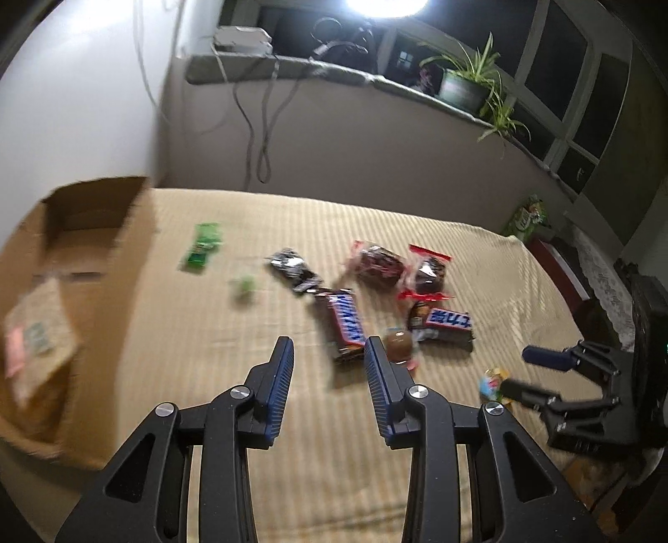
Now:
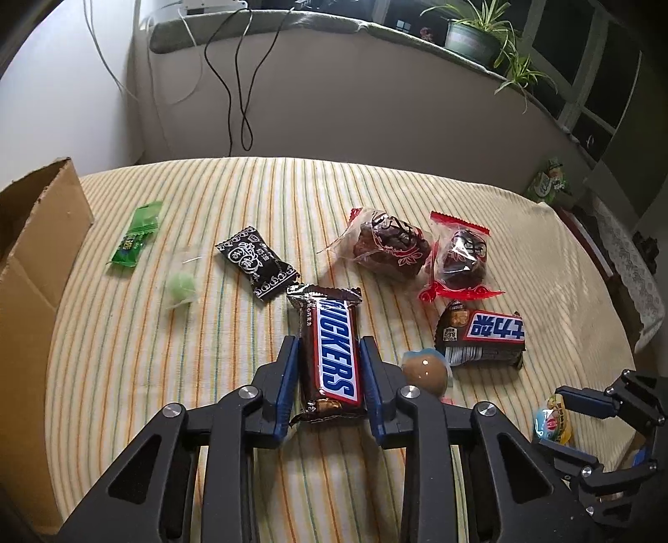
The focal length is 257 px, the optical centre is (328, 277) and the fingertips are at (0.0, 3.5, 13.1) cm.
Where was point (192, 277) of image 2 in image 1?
[251, 276]
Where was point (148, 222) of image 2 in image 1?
[213, 236]
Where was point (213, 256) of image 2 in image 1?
[265, 264]
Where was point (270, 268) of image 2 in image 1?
[304, 275]
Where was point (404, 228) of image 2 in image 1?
[389, 254]
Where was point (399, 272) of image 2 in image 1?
[384, 282]
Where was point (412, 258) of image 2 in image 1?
[392, 273]
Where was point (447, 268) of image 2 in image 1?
[416, 281]
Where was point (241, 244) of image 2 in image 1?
[284, 258]
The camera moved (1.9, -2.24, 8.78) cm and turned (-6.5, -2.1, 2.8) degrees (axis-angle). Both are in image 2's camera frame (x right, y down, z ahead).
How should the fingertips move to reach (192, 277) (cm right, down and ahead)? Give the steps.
Match in image 1: (251, 276)
Lens distortion: too large to triangulate
Estimated depth ≈ 13.7 cm
Right of the camera ≈ -8.0 cm
Down from the camera ≈ 0.0 cm
Offset = (right, down, depth) - fingertips = (-8.0, 0.0, 13.7) - (0.0, 3.5, 13.1) = (-8.0, -3.5, 0.6) cm
Between the fingers? no
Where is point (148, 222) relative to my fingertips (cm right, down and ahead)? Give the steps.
Match in image 1: (213, 236)
Lens distortion: too large to triangulate
Estimated depth ≈ 14.8 cm
Right of the camera ≈ -13.0 cm
Down from the camera ≈ -4.0 cm
Offset = (right, down, depth) - fingertips = (-13.0, -4.0, 14.8) - (0.0, 3.5, 13.1) = (-13.0, -7.5, 1.7) cm
Between the fingers? no
